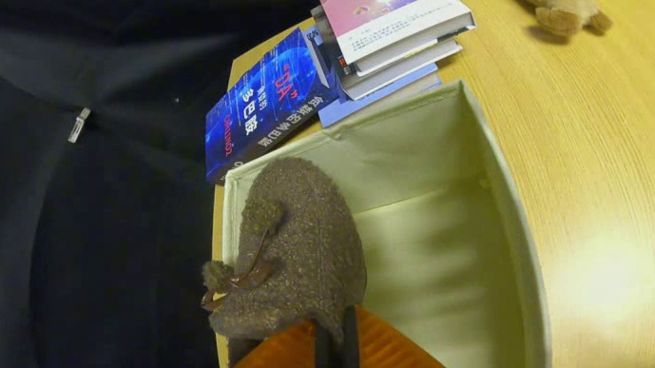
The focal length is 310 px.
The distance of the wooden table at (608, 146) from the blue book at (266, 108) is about 44.7 cm.
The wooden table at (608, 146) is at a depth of 23.0 cm.
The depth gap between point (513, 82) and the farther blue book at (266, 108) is 11.6 cm.
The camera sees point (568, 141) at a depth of 26.3 cm.
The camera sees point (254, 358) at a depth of 9.6 cm.
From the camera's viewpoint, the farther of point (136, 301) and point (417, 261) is point (136, 301).
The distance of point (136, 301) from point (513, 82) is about 91.6 cm.
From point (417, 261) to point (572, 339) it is 20.5 cm.
